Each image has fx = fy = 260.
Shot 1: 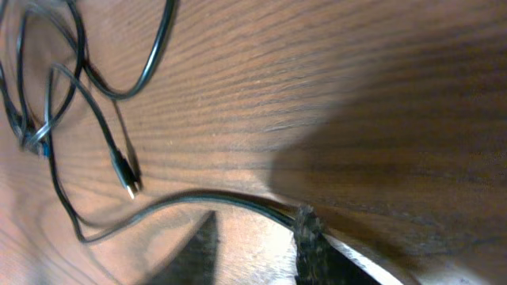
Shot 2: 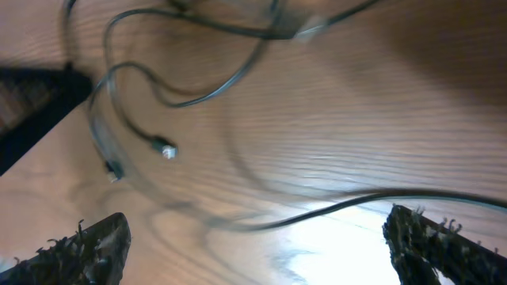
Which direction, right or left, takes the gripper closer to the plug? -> left
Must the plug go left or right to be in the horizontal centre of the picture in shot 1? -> right
